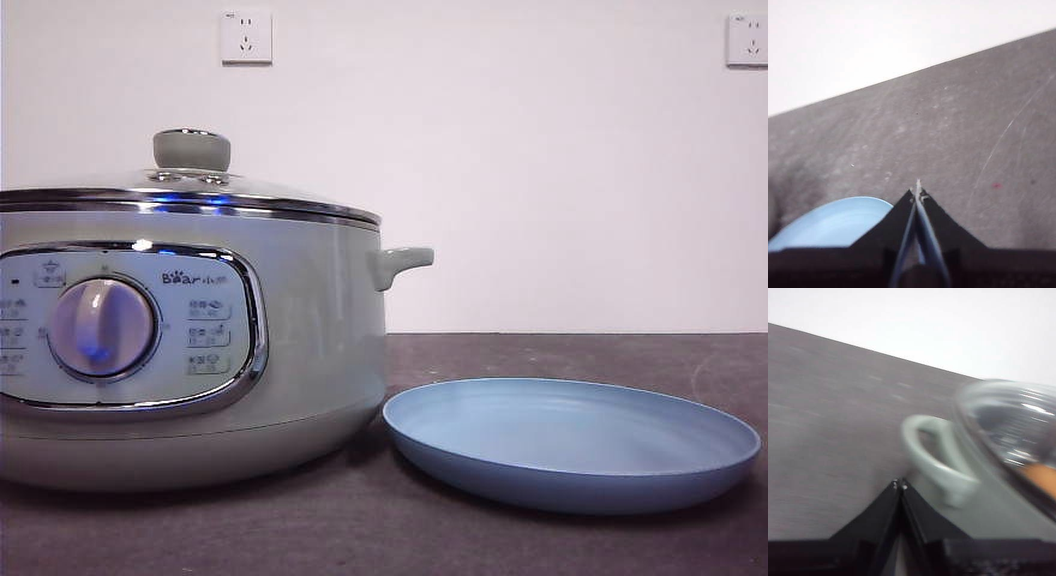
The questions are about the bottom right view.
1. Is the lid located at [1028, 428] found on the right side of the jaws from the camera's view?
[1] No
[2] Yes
[2] Yes
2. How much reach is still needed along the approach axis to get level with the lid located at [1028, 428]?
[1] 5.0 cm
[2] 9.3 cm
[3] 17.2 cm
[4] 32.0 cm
[3] 17.2 cm
